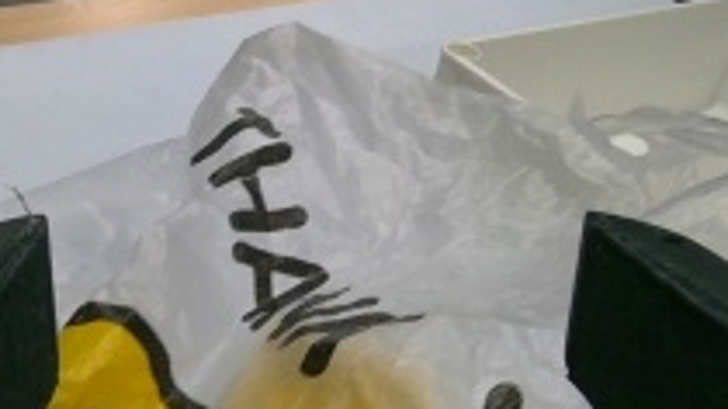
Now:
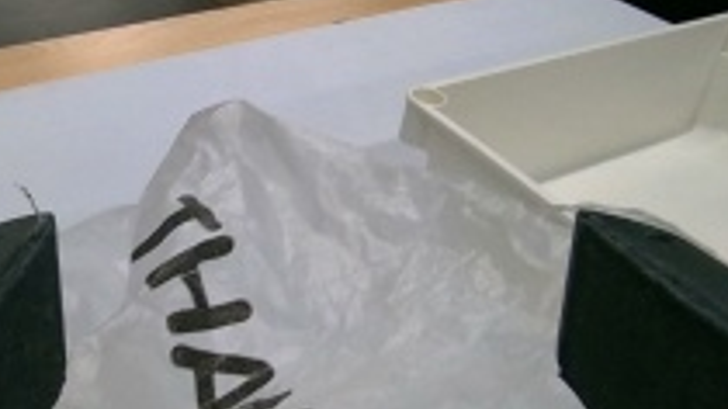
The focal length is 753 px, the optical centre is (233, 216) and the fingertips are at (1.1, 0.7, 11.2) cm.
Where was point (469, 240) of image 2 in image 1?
[520, 158]
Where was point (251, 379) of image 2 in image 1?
[307, 280]
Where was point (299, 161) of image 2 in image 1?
[353, 81]
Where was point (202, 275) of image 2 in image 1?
[261, 180]
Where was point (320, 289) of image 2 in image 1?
[373, 202]
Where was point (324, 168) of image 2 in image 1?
[378, 87]
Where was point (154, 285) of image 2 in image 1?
[216, 185]
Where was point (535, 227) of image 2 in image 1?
[584, 146]
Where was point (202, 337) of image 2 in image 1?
[261, 238]
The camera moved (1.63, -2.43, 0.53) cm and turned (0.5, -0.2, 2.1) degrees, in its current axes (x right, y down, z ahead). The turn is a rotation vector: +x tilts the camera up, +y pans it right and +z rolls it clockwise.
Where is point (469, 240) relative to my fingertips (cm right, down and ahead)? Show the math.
In image 1: (520, 158)
Lens distortion: small
With the camera's turn undone = (520, 158) rotated by (-0.5, 0.2, -2.1) degrees = (521, 154)
Parallax in y = 154 - 240 = -86 px
Pixels from centre = 154 - 216 = -62 px
Depth = (focal length * move down - pixels from centre * move ahead) / parallax = (753 * (-2.43) - (-62) * 0.53) / (-86) = (-1829.79 - (-32.86)) / (-86) = -1796.93 / (-86) = 20.9 cm
Right of the camera = (x - centre x) * depth / focal length = (469 - 233) * 20.9 / 753 = 6.6 cm
Down from the camera = (y - centre y) * depth / focal length = (240 - 216) * 20.9 / 753 = 0.7 cm
Offset = (right, down, depth) - fingertips = (6.6, 0.7, 20.9) - (1.1, 0.7, 11.2) = (5.5, 0.0, 9.7) cm
If I closed now, would that point be between the fingertips? no
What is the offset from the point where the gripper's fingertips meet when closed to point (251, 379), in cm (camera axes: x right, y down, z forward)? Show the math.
In image 1: (307, 280)
Lens distortion: small
With the camera's turn undone = (307, 280) rotated by (-0.5, 0.2, -2.1) degrees = (312, 284)
Parallax in y = 284 - 379 = -95 px
Pixels from centre = 284 - 216 = 68 px
Depth = (focal length * move down - pixels from centre * move ahead) / parallax = (753 * (-2.43) - 68 * 0.53) / (-95) = (-1829.79 - 36.04) / (-95) = -1865.83 / (-95) = 19.6 cm
Right of the camera = (x - centre x) * depth / focal length = (251 - 233) * 19.6 / 753 = 0.5 cm
Down from the camera = (y - centre y) * depth / focal length = (379 - 216) * 19.6 / 753 = 4.2 cm
Offset = (right, down, depth) - fingertips = (0.5, 4.2, 19.6) - (1.1, 0.7, 11.2) = (-0.6, 3.5, 8.4) cm
If I closed now, would that point be between the fingertips? no
